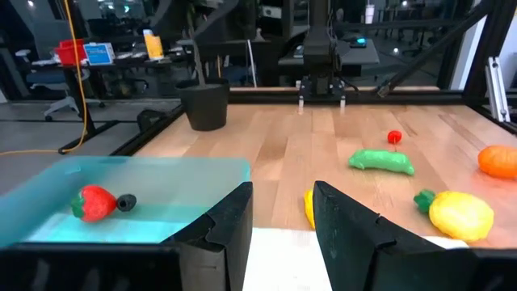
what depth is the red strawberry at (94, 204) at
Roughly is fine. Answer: 31 centimeters, roughly.
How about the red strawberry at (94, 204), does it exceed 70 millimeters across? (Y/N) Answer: N
